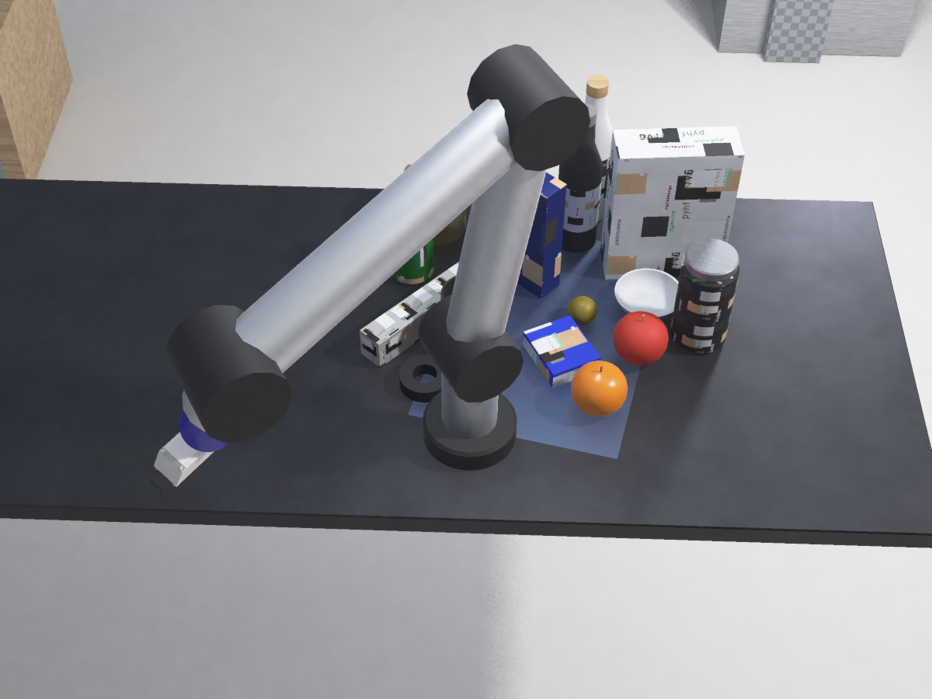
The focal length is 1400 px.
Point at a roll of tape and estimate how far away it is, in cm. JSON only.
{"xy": [416, 387], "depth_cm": 180.4}
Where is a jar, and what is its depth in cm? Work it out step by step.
Position in the image: (705, 295)
Endpoints: (693, 352), (715, 239)
Apparent span = √((715 - 693)² + (352 - 239)²) = 115 px
Physical span ≈ 15.8 cm
Depth = focal length × physical span / apparent span = 1400 × 15.8 / 115 = 192.3 cm
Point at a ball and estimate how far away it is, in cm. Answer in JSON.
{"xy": [582, 310], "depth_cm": 187.6}
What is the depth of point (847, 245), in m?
2.015
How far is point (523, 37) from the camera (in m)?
3.751
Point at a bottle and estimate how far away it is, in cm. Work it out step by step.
Position in the image: (582, 192)
Endpoints: (558, 176), (601, 180)
Apparent span = √((601 - 558)² + (180 - 176)²) = 43 px
Physical span ≈ 5.9 cm
Depth = focal length × physical span / apparent span = 1400 × 5.9 / 43 = 192.1 cm
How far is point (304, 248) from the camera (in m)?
2.007
